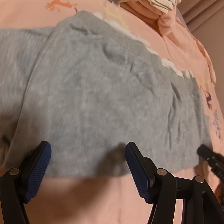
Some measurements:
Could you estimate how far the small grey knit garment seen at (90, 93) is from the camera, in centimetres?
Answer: That's 14.4 cm.
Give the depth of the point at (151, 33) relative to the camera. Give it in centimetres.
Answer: Depth: 39.9 cm.
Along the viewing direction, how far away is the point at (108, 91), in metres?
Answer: Estimated at 0.157 m.
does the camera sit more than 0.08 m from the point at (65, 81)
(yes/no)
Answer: yes
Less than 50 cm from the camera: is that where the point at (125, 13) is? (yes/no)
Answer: yes
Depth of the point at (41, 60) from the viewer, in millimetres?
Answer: Estimated at 125 mm.
